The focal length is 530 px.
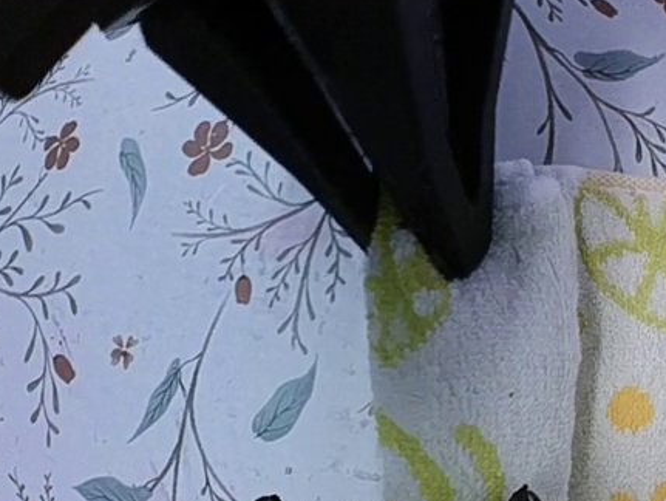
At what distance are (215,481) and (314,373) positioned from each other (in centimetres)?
4.4

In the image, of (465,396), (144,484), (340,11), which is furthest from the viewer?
(144,484)

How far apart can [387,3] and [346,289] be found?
3.59 inches

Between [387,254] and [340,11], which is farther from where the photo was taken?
[387,254]

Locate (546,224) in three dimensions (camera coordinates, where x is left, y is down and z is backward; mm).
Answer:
(-47, -6, -110)

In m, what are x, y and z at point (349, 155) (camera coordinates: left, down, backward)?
(-0.003, -0.018, -0.101)

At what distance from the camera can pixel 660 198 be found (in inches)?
4.73

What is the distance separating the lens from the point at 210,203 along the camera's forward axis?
159 millimetres

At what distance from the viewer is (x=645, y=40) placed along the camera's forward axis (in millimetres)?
142

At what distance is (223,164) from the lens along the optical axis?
161mm

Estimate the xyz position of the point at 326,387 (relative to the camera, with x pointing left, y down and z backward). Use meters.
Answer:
(0.002, 0.037, -0.140)

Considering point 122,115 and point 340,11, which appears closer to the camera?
point 340,11

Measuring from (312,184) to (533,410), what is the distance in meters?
0.063

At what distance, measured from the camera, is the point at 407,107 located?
0.255ft

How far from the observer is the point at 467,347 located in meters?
0.099

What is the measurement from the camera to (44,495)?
0.151m

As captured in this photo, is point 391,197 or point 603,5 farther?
point 603,5

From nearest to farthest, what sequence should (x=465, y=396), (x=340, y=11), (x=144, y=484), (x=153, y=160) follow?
(x=340, y=11) → (x=465, y=396) → (x=144, y=484) → (x=153, y=160)

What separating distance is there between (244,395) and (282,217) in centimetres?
5.2

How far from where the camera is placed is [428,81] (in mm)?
77

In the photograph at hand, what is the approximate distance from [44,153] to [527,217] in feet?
0.558

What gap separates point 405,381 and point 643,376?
61 millimetres

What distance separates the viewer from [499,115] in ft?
0.480
